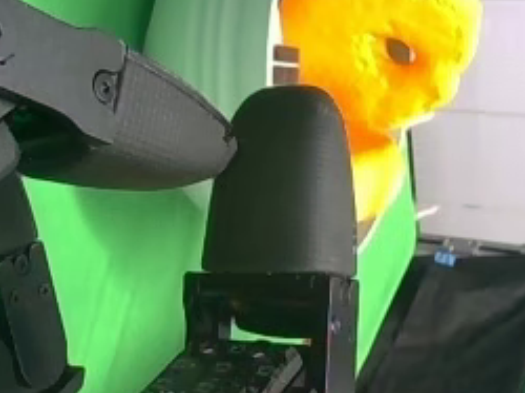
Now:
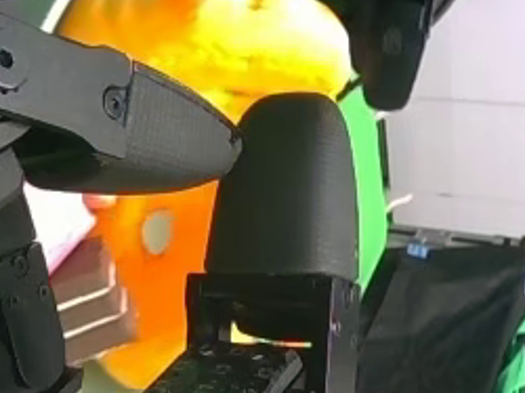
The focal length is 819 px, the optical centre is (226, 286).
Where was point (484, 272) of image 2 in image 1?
[511, 281]
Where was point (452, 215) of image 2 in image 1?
[480, 225]
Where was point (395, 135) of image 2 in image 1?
[422, 147]
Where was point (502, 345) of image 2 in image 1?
out of view
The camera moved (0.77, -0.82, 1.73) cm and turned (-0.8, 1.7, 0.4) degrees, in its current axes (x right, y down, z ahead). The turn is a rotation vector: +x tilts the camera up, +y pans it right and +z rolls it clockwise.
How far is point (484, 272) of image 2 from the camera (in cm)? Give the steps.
Same point in image 1: (511, 281)
Lens distortion: small
Corrected for the turn = (511, 281) rotated by (0.8, -1.7, -0.4) degrees = (484, 268)
Shift in y = 268 - 272 = -4 px, too small to triangulate
Depth by eye ~ 123.8 cm
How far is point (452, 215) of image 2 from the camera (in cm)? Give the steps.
Same point in image 1: (480, 225)
Lens distortion: small
Corrected for the turn = (480, 225) rotated by (0.8, -1.7, -0.4) degrees = (453, 212)
Shift in y = 212 - 215 = -3 px, too small to triangulate
Depth by eye ~ 284.8 cm
